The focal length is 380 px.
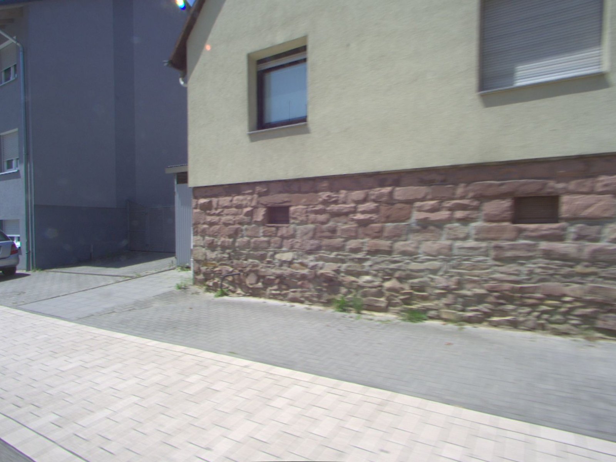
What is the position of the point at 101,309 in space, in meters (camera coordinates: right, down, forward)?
(-3.45, 1.25, 6.16)

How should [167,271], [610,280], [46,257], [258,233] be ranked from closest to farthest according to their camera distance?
[610,280], [258,233], [167,271], [46,257]

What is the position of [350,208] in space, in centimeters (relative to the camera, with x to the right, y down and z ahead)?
(66, -34, 587)

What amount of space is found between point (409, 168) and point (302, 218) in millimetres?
1906

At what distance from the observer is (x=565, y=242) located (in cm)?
453

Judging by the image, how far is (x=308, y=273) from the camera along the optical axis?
629cm

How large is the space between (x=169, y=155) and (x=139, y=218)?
10.4 ft

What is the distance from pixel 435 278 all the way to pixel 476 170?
148cm

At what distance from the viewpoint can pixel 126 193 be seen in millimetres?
13769

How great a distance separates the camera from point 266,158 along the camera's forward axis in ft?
21.8

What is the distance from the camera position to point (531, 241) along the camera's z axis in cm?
469

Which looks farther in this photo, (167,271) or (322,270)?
(167,271)

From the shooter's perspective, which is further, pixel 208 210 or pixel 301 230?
pixel 208 210

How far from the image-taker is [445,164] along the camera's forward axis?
5.12 metres

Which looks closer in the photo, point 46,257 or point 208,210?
point 208,210

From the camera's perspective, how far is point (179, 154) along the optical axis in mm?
15881

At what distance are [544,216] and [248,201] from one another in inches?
179

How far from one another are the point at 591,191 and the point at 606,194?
0.14 m

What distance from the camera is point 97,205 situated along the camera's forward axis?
12.8m

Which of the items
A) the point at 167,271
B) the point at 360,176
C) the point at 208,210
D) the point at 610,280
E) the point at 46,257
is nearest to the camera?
the point at 610,280

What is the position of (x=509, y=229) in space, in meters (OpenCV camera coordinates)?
(2.51, -0.02, 4.81)

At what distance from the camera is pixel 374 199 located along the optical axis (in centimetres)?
570

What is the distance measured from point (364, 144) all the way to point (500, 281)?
2.58m
